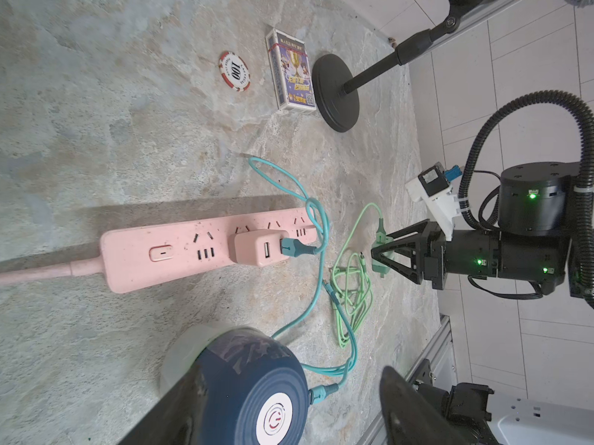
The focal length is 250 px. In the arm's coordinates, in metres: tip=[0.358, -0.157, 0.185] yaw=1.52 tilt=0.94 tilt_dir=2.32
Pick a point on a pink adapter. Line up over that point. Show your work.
Pink adapter: pixel (260, 249)
Where the gripper would land: (158, 319)
Offset right in the picture ≈ 0.052 m
Offset up in the picture ≈ 0.055 m
Picture right, in the arm's axes = (cos(yaw), sin(yaw)) = (cos(1.52), sin(1.52)) = (0.051, 0.999)
Picture up, in the arm's axes = (-sin(yaw), cos(yaw)) = (-0.999, 0.051)
Move = offset right * picture right + offset up * picture up = 0.052 * (0.051, 0.999) + 0.055 * (-0.999, 0.051) = (-0.052, 0.055) m
Target = tip + move = (0.358, -0.157) + (-0.052, 0.055) = (0.306, -0.102) m
Length of the move = sqrt((-0.052)^2 + 0.055^2) = 0.076 m
Lined up to begin with (within 0.02 m)? 0.076 >= 0.02, so no
